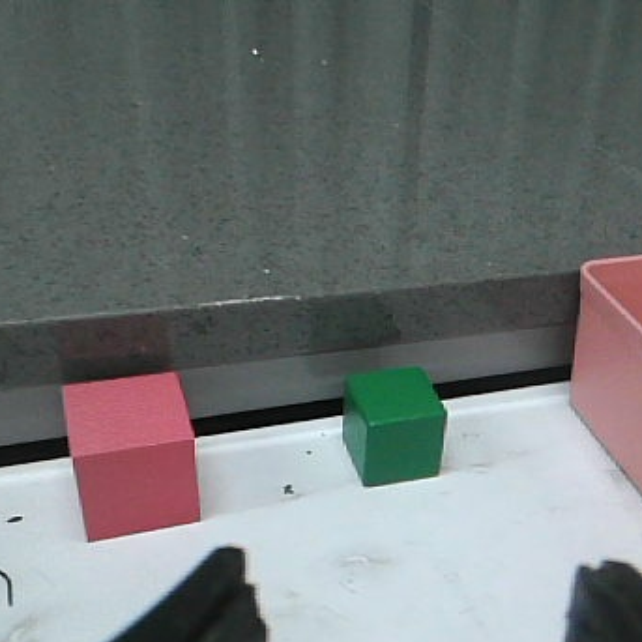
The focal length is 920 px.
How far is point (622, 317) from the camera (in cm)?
52.9
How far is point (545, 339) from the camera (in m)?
0.610
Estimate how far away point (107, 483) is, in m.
0.466
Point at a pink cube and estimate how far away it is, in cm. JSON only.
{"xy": [131, 435], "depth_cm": 46.7}
